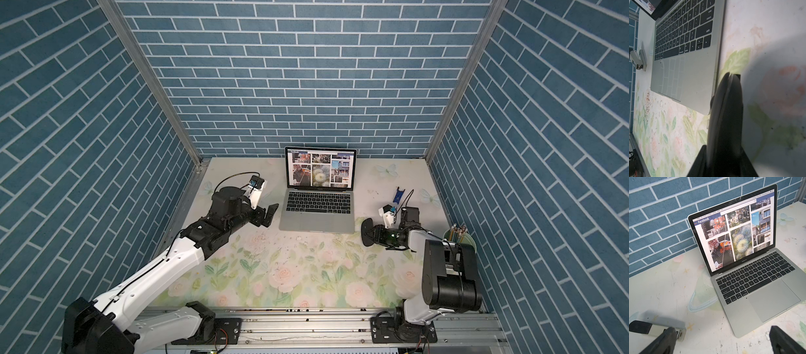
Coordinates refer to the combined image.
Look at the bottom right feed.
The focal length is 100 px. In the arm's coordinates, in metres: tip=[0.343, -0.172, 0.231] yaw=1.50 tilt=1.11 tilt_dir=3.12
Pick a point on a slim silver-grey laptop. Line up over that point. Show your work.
Slim silver-grey laptop: pixel (768, 299)
Going straight down, the gripper lands at: (732, 342)
Error right in the image ≈ 0.123 m
Error up in the image ≈ 0.104 m
Image right, in the arm's axes = (cos(yaw), sin(yaw)) = (cos(1.50), sin(1.50)) = (0.071, 0.997)
Image up, in the arm's axes = (-sin(yaw), cos(yaw)) = (-0.997, 0.071)
Move = error right × image right + error up × image up = 0.123 × (0.071, 0.997) + 0.104 × (-0.997, 0.071) = (-0.095, 0.130) m
New position = tip + move = (0.343, -0.172) + (-0.095, 0.130) = (0.248, -0.042) m
Length of the move = √((-0.095)² + 0.130²) = 0.161 m
Lined up before the move (within 0.02 m)? 0.161 ≥ 0.02, so no
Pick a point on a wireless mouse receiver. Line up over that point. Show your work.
Wireless mouse receiver: pixel (639, 327)
Going straight down, the gripper lands at: (732, 342)
Error right in the image ≈ -0.254 m
Error up in the image ≈ 0.034 m
Image right, in the arm's axes = (cos(yaw), sin(yaw)) = (cos(1.50), sin(1.50)) = (0.071, 0.997)
Image up, in the arm's axes = (-sin(yaw), cos(yaw)) = (-0.997, 0.071)
Move = error right × image right + error up × image up = -0.254 × (0.071, 0.997) + 0.034 × (-0.997, 0.071) = (-0.052, -0.251) m
New position = tip + move = (0.343, -0.172) + (-0.052, -0.251) = (0.291, -0.423) m
Length of the move = √((-0.052)² + (-0.251)²) = 0.256 m
Lined up before the move (within 0.02 m)? 0.256 ≥ 0.02, so no
